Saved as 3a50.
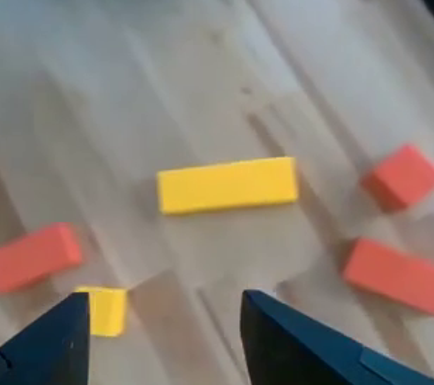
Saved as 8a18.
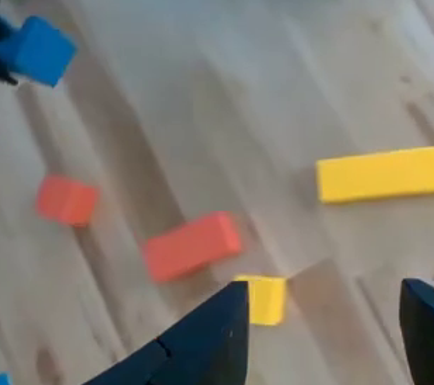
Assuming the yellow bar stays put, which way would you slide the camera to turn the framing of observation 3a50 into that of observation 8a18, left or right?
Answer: Left.
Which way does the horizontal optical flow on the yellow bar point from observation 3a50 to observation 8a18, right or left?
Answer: Right.
